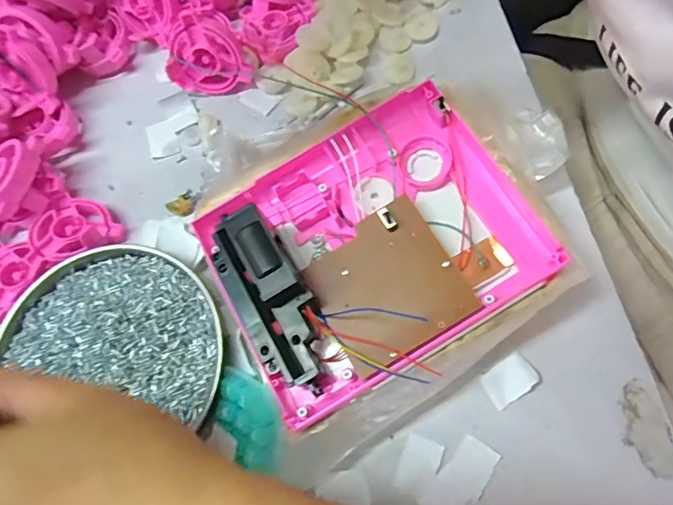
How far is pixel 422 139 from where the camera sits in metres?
0.286

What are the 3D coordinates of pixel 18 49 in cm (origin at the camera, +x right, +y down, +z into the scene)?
(-20.7, -13.3, 34.0)

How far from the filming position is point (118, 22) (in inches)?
15.23

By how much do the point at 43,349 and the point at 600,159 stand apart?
0.396m

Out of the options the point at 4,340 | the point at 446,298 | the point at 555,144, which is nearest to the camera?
the point at 446,298

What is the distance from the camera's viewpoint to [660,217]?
323mm

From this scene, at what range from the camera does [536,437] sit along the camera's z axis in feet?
0.858

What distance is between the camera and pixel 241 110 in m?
0.362

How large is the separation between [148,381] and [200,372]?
0.033 m

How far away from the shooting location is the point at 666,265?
1.100 ft

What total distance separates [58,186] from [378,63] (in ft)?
0.770

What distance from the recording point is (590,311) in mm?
274

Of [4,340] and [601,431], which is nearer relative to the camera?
[601,431]

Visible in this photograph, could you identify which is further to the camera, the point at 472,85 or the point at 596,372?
the point at 472,85

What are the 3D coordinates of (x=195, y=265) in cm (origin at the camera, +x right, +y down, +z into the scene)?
(-8.7, 0.8, 31.4)

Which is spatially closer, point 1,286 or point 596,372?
point 596,372

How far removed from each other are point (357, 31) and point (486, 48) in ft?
0.307

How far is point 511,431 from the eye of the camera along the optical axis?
264 millimetres

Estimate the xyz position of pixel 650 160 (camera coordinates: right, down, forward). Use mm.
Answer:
(210, -61, 316)

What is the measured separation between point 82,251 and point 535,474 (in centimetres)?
29.4

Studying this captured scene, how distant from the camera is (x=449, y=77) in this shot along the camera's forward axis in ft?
1.094

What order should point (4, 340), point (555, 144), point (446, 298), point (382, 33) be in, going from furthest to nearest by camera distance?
point (382, 33)
point (4, 340)
point (555, 144)
point (446, 298)
